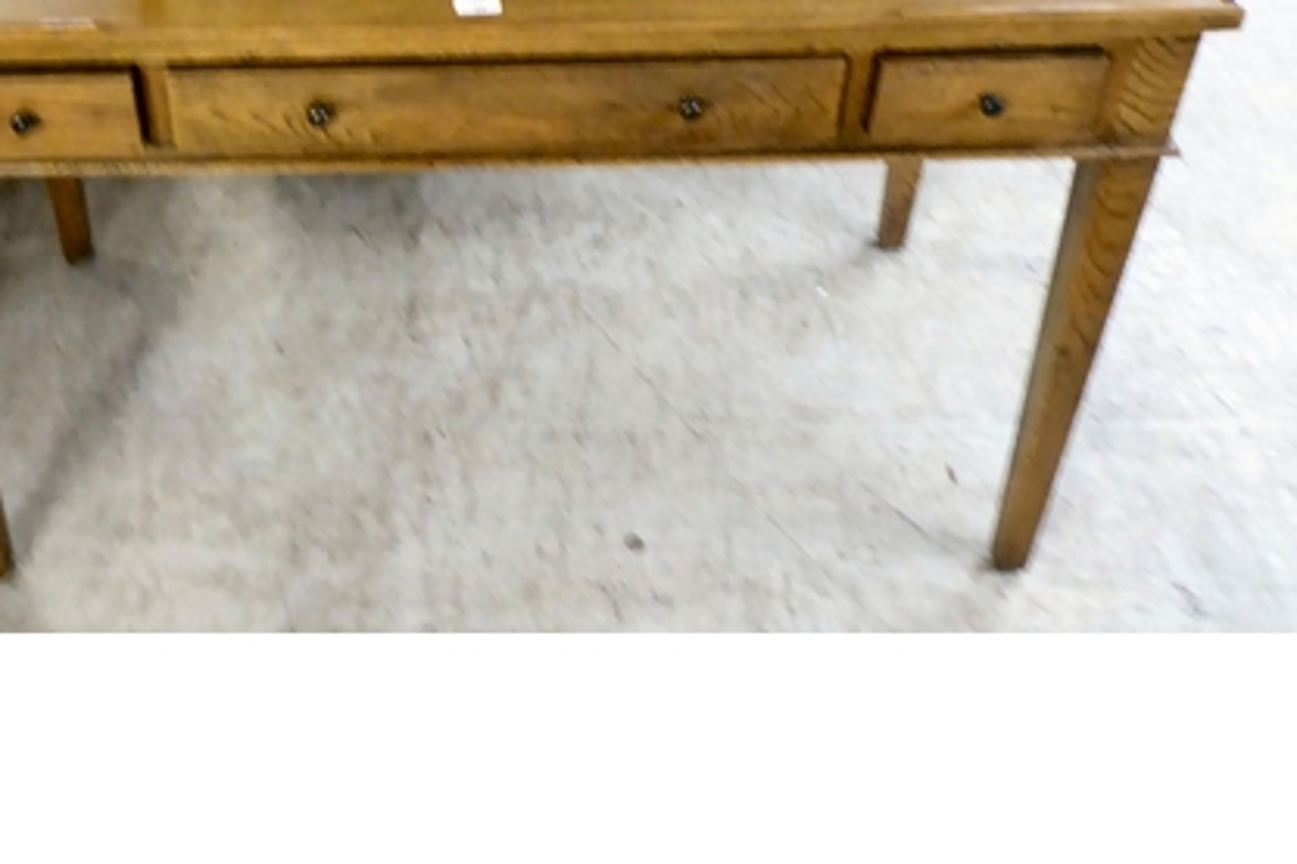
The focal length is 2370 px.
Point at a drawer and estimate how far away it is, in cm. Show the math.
Position in the image: (512, 110)
Endpoints: (176, 116), (837, 104)
Size in the image = √((837 - 176)² + (116 - 104)²) = 661 px
Physical size ≈ 54.8 cm
Distance = focal length · physical size / size in the image = 2370 · 54.8 / 661 = 196.5 cm
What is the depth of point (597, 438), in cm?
246.4
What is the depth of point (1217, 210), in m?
2.785
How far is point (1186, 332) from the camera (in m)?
2.602
